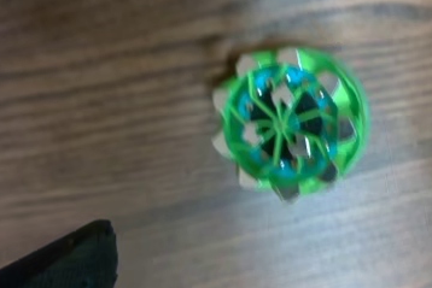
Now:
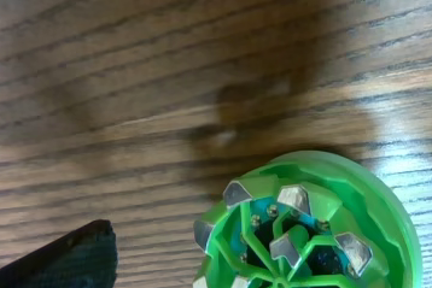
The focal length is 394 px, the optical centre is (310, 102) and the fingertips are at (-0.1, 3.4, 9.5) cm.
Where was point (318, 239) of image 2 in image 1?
[305, 87]
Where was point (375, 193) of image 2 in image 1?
[337, 64]
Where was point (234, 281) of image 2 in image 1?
[244, 129]
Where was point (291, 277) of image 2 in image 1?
[287, 117]
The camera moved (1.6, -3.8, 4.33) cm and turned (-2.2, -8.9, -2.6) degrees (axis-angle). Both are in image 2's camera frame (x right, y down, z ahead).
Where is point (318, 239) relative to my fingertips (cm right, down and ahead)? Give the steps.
Match in image 1: (305, 87)
Lens distortion: small
Corrected for the turn = (305, 87) rotated by (2.2, 8.9, 2.6) degrees = (368, 73)
Parallax in y = 73 - 239 = -166 px
Pixels from centre = 73 - 102 = -29 px
Depth = (focal length * move down - pixels from centre * move ahead) / parallax = (394 * (-3.8) - (-29) * 4.33) / (-166) = (-1497.2 - (-125.57)) / (-166) = -1371.63 / (-166) = 8.3 cm
Right of the camera = (x - centre x) * depth / focal length = (318 - 310) * 8.3 / 394 = 0.2 cm
Down from the camera = (y - centre y) * depth / focal length = (239 - 102) * 8.3 / 394 = 2.9 cm
Offset = (right, down, depth) - fingertips = (0.2, 2.9, 8.3) - (-0.1, 3.4, 9.5) = (0.3, -0.5, -1.2) cm
If I closed now, would that point be between the fingertips? maybe
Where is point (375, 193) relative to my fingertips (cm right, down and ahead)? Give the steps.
Match in image 1: (337, 64)
Lens distortion: small
Corrected for the turn = (337, 64) rotated by (2.2, 8.9, 2.6) degrees = (402, 50)
Parallax in y = 50 - 193 = -143 px
Pixels from centre = 50 - 102 = -52 px
Depth = (focal length * move down - pixels from centre * move ahead) / parallax = (394 * (-3.8) - (-52) * 4.33) / (-143) = (-1497.2 - (-225.16)) / (-143) = -1272.04 / (-143) = 8.9 cm
Right of the camera = (x - centre x) * depth / focal length = (375 - 310) * 8.9 / 394 = 1.5 cm
Down from the camera = (y - centre y) * depth / focal length = (193 - 102) * 8.9 / 394 = 2.1 cm
Offset = (right, down, depth) - fingertips = (1.5, 2.1, 8.9) - (-0.1, 3.4, 9.5) = (1.6, -1.3, -0.6) cm
If I closed now, would that point be between the fingertips? maybe
